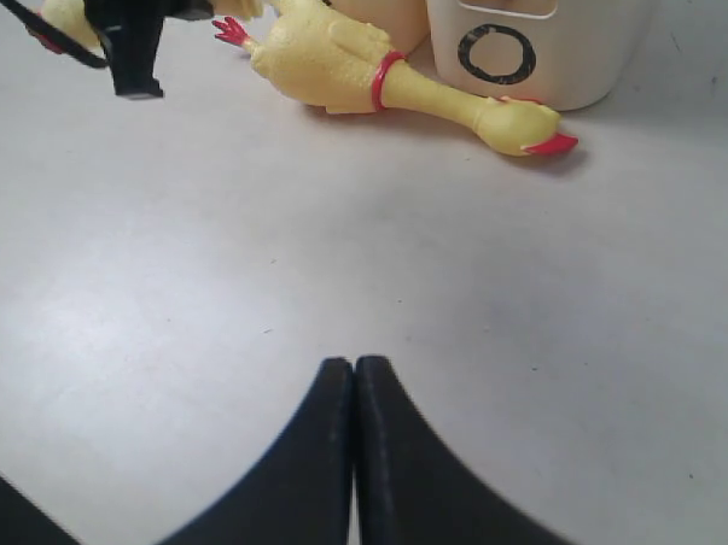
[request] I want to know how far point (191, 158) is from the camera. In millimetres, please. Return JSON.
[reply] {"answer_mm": 536}
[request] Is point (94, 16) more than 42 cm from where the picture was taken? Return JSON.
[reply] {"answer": false}
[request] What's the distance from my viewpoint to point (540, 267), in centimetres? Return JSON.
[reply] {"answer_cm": 41.3}
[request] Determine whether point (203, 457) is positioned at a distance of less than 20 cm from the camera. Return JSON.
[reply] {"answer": false}
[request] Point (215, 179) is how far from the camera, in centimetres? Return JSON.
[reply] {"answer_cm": 51.5}
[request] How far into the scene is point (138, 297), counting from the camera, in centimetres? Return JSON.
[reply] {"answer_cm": 45.5}
